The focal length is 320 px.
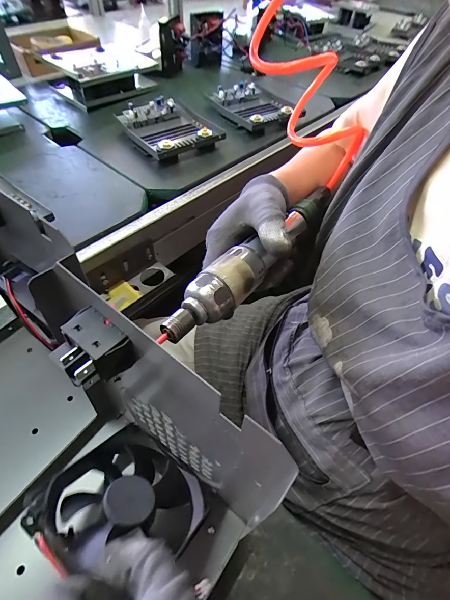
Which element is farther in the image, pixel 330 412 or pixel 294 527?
pixel 330 412

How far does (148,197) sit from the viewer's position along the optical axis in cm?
54.4

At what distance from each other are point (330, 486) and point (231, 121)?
2.278ft

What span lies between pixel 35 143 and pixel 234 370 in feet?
1.85

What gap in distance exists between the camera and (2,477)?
0.854ft

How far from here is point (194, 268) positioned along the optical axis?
63.9 centimetres

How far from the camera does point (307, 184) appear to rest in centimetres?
37.0

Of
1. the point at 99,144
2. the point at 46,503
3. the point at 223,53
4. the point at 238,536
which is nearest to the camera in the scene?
the point at 46,503

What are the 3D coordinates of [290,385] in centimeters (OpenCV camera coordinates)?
(7.4, 9.6, 35.6)

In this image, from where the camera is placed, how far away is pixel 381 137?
0.26 m

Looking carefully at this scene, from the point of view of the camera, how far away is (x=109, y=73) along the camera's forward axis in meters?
0.71

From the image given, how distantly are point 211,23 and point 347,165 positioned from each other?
79.9 centimetres

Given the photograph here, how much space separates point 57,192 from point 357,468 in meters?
0.56

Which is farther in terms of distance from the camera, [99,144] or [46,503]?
[99,144]

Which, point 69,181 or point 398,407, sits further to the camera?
point 69,181

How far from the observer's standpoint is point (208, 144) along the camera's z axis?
0.61 metres

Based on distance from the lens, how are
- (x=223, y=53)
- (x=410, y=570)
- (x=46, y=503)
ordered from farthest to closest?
(x=223, y=53) > (x=410, y=570) > (x=46, y=503)

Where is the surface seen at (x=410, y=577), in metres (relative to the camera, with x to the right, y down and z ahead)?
(0.187, 0.280, 0.320)

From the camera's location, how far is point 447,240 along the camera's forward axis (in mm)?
198

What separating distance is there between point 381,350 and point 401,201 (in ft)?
0.35

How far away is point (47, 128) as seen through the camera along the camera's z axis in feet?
2.12

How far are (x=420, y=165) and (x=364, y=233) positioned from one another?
0.06 meters

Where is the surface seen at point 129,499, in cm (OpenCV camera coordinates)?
(-6.5, 13.5, 21.6)
